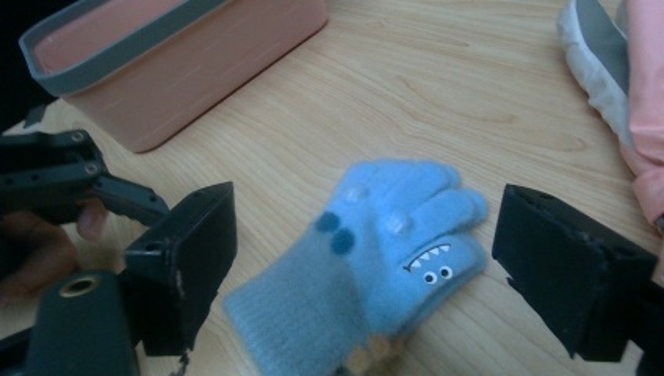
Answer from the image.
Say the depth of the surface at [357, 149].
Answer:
234mm
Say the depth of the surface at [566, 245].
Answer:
71mm
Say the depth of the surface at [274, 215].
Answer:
219mm
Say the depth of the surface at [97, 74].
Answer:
241mm
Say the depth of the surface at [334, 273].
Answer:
155mm
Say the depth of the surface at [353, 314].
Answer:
148mm
